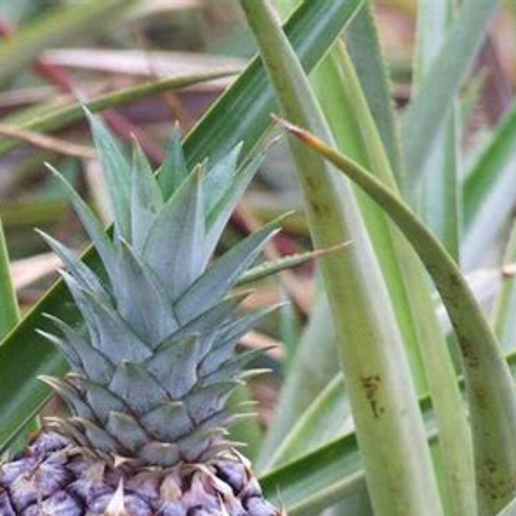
| the pineapple leaf @ [113, 172] distance from lens | 0.858 m |
| range to the long green leaf @ [492, 487] | 0.889 m |
| the spiky green crown @ [155, 306] camera depth | 0.841 m |
| sensor-to-pineapple @ [145, 515] distance | 0.840 m |
